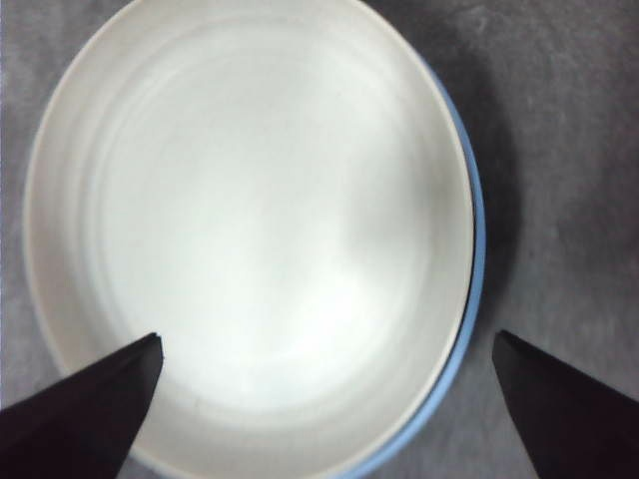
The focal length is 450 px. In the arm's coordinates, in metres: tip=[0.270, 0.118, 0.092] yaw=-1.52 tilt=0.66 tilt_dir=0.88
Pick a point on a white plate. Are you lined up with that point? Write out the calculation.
White plate: pixel (250, 187)
Going straight down, the gripper lands at: (401, 323)
Offset right in the picture ≈ -0.074 m
Offset up in the picture ≈ 0.058 m
Picture right, in the arm's axes = (cos(yaw), sin(yaw)) = (cos(-1.52), sin(-1.52)) = (0.051, -0.999)
Picture up, in the arm's axes = (-sin(yaw), cos(yaw)) = (0.999, 0.051)
Move = offset right × picture right + offset up × picture up = -0.074 × (0.051, -0.999) + 0.058 × (0.999, 0.051) = (0.054, 0.077) m
Goal = tip + move = (0.270, 0.118) + (0.054, 0.077) = (0.324, 0.195) m
Length of the move = √(0.054² + 0.077²) = 0.094 m
Lined up (within 0.02 m)? 0.094 ≥ 0.02, so no
